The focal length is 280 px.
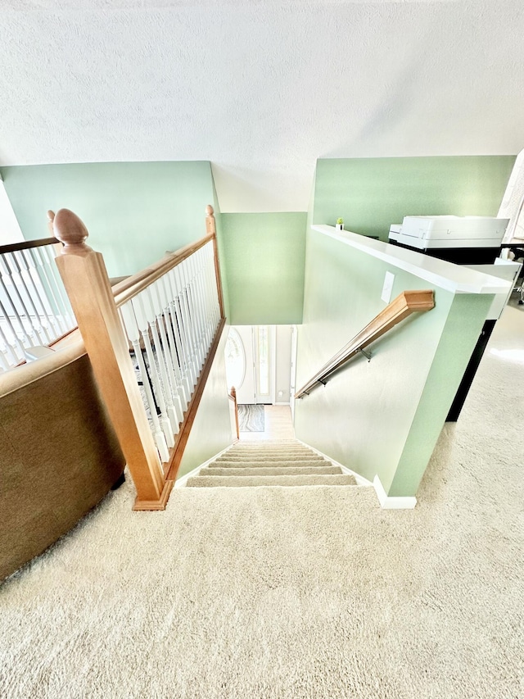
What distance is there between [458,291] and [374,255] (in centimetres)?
63

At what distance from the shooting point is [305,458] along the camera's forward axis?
2855mm

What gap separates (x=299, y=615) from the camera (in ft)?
3.04

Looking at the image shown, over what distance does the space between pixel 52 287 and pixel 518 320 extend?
479 centimetres

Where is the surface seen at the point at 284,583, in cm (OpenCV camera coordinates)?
(8, 84, 101)

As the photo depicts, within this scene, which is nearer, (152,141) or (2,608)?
(2,608)

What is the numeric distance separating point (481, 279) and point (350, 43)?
1844 millimetres

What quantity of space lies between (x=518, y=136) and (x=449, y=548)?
130 inches

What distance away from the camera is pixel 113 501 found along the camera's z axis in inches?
50.4

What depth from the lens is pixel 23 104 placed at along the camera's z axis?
6.88 feet

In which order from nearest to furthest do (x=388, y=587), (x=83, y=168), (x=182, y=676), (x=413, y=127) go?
(x=182, y=676), (x=388, y=587), (x=413, y=127), (x=83, y=168)

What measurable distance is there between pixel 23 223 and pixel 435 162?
4.38 m

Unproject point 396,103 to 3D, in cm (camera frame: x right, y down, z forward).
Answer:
(101, -184, 209)

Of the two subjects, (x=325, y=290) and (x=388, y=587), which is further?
(x=325, y=290)

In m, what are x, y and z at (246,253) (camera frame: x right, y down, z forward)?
(-0.22, -1.30, 3.77)

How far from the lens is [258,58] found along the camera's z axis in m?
1.78

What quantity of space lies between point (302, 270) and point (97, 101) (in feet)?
8.74

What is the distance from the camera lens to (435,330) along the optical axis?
0.93 meters

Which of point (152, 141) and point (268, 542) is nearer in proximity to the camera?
point (268, 542)

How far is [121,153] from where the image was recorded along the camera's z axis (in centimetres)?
266

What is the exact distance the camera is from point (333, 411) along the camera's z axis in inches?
96.9

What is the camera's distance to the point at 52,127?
2324 millimetres

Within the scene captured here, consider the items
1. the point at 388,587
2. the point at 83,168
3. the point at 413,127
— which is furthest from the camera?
the point at 83,168
